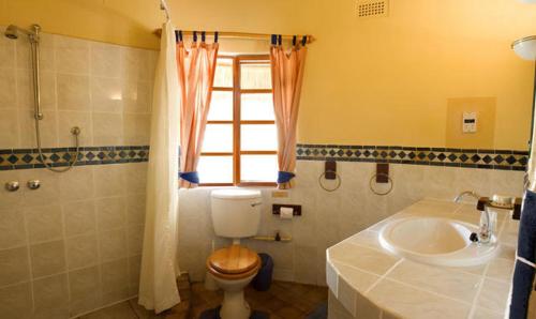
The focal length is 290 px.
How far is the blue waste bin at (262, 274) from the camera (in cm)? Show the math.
Edges: (268, 254), (259, 291)
Actual size ≈ 31.9 cm
Apparent size = √((268 - 259)² + (291 - 254)²) = 38 px
Distance from the camera = focal length × actual size / apparent size = 290 × 31.9 / 38 = 243.4 cm
